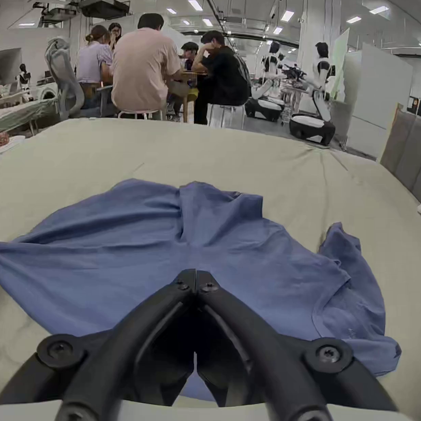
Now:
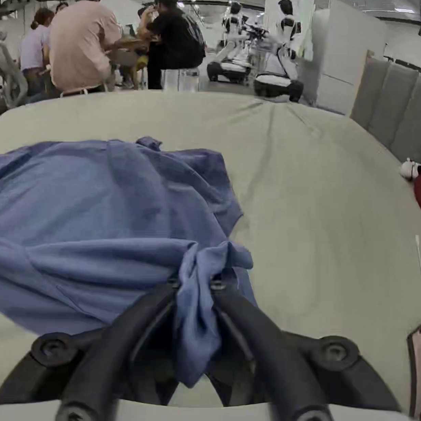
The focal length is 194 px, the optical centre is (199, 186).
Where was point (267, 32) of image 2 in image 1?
[305, 74]
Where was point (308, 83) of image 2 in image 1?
[339, 125]
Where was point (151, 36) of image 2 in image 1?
[204, 71]
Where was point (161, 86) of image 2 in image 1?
[207, 120]
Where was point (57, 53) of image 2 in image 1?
[121, 75]
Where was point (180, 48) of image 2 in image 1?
[231, 86]
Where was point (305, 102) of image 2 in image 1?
[336, 144]
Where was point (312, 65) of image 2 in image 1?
[343, 107]
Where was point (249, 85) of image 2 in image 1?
[283, 123]
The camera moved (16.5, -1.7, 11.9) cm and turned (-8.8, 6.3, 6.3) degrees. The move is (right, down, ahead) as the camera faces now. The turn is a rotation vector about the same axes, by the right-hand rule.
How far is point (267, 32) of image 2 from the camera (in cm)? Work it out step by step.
In image 1: (305, 74)
Lens distortion: too large to triangulate
Estimated depth: about 186.9 cm
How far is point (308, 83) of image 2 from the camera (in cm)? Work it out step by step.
In image 1: (339, 125)
Lens distortion: too large to triangulate
Estimated depth: about 258.8 cm
